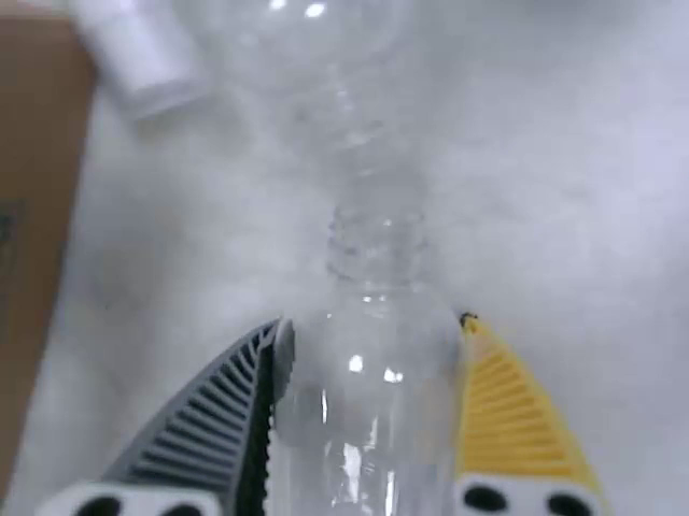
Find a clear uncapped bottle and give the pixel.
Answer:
[373, 409]

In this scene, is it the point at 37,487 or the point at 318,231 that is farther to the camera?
the point at 37,487

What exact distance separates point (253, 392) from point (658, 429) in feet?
0.409

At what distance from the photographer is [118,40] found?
0.358 ft

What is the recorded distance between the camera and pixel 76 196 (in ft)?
0.426

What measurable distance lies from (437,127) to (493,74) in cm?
1.7

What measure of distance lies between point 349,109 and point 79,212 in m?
0.077

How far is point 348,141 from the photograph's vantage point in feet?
0.402

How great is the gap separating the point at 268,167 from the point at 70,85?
0.159ft

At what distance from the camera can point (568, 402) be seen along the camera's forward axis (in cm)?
14.5

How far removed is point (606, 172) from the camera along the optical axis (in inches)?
4.87

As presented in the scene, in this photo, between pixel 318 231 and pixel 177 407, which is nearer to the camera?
pixel 177 407

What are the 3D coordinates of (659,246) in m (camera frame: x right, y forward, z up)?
(0.084, 0.129, 0.003)

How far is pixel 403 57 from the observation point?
4.56 inches

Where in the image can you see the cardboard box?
[27, 161]

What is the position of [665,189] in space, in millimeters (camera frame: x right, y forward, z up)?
(82, 124, 18)

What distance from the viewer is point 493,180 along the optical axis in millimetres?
125

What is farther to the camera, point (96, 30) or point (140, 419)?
point (140, 419)

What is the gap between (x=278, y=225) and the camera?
0.130 m
